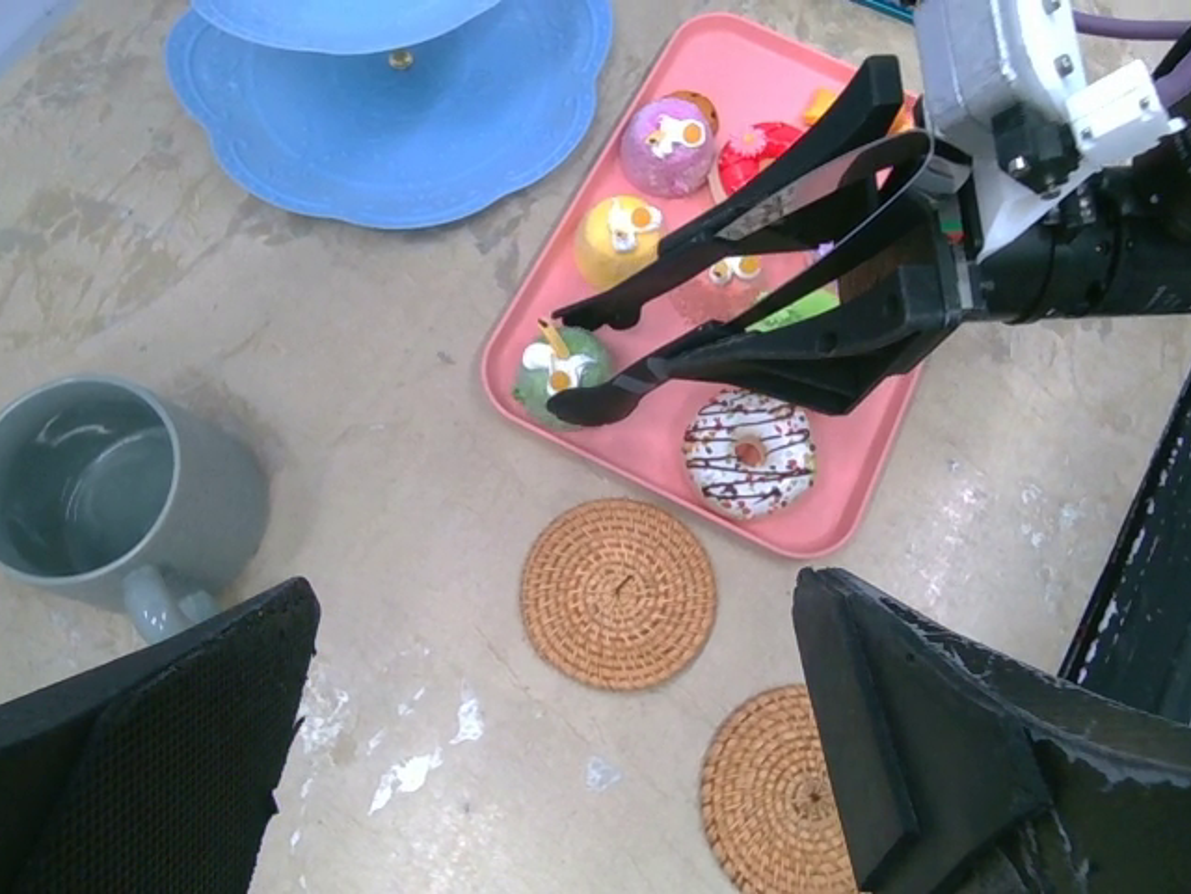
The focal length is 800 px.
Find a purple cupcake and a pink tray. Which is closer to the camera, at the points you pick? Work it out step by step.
Purple cupcake: pixel (665, 144), depth ≈ 44.8 cm
Pink tray: pixel (732, 60), depth ≈ 50.9 cm
Compare the depths: 44.8 < 50.9
Closer to the camera: purple cupcake
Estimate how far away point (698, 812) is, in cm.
38.8
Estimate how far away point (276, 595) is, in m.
0.130
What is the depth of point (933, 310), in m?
0.254
